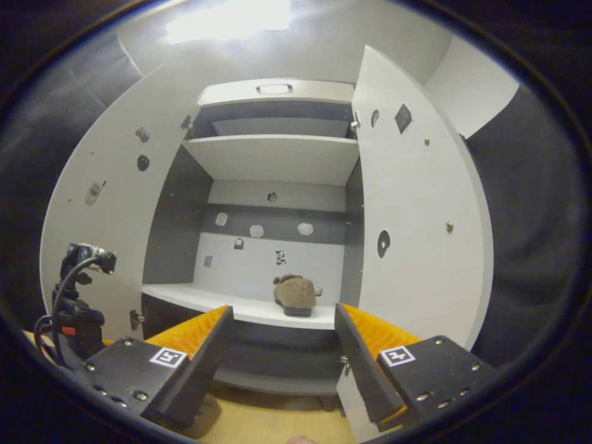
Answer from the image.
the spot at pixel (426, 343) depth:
2.5 in.
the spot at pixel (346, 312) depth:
5.0 in.
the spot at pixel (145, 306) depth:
13.1 in.
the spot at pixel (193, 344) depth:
3.1 in.
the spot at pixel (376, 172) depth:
12.2 in.
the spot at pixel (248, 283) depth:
23.1 in.
